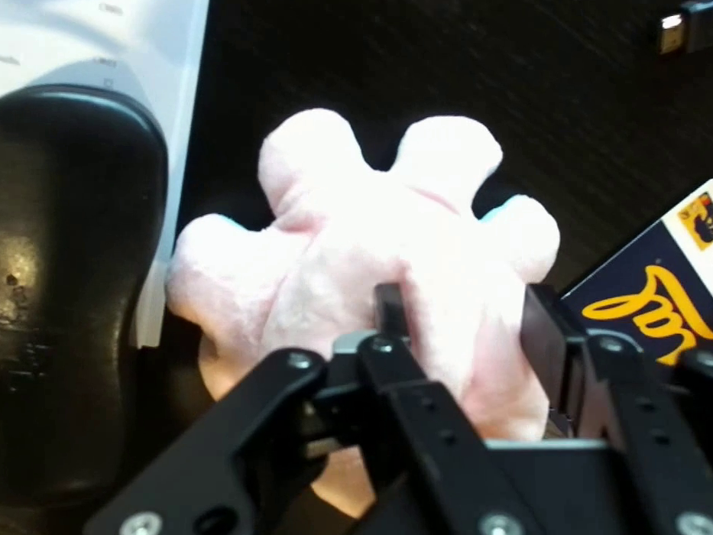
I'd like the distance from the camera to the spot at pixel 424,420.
3.7 in
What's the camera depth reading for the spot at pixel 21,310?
7.9 in
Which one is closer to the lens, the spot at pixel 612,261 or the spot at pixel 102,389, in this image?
the spot at pixel 102,389
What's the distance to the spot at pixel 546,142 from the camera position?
9.9 in
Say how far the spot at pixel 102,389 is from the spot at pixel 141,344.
1.5 in
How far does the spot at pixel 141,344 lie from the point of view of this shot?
10.0 in
